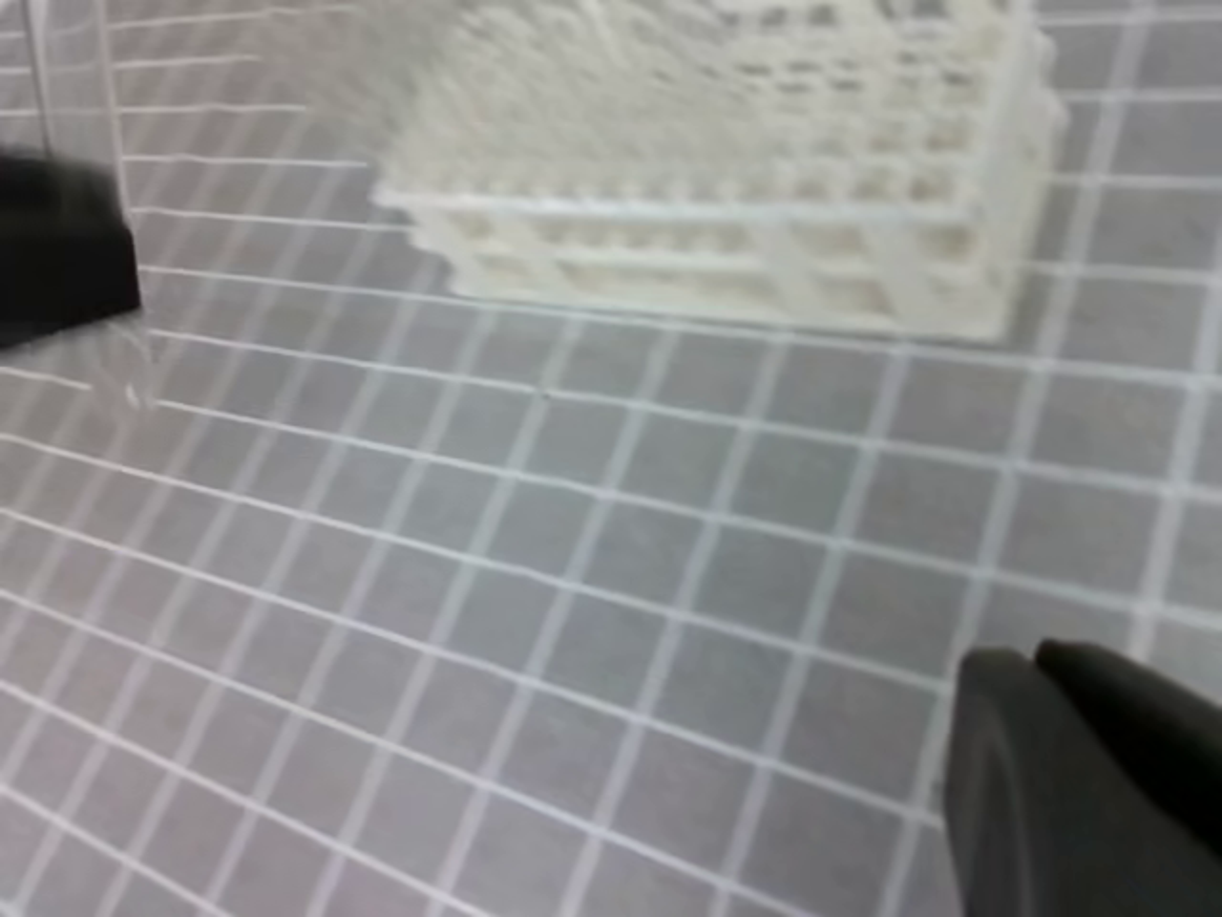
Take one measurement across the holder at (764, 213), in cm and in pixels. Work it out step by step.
True size: about 25.5 cm
Edges: (379, 170), (1053, 170)
Size in pixels = 1053 - 379 = 674 px
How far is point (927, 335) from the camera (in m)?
0.403
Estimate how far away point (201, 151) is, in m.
0.644
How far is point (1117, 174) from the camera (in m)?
0.400
